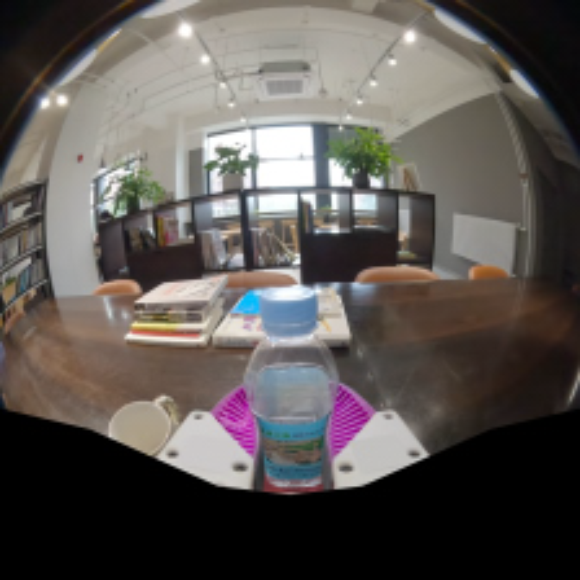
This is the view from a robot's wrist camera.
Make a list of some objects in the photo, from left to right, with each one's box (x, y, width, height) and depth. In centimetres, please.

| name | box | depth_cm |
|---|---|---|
| orange chair | [93, 280, 49, 15] | 87.4 |
| green potted plant | [101, 168, 65, 47] | 145.7 |
| white mug | [109, 396, 67, 60] | 17.8 |
| book | [124, 308, 99, 39] | 45.2 |
| book | [132, 298, 93, 36] | 47.5 |
| book | [135, 274, 93, 37] | 54.2 |
| green potted plant | [205, 145, 54, 47] | 157.1 |
| book | [212, 295, 140, 52] | 46.2 |
| orange chair | [228, 272, 70, 15] | 86.1 |
| green potted plant | [326, 127, 75, 62] | 145.6 |
| orange chair | [355, 267, 85, 15] | 84.9 |

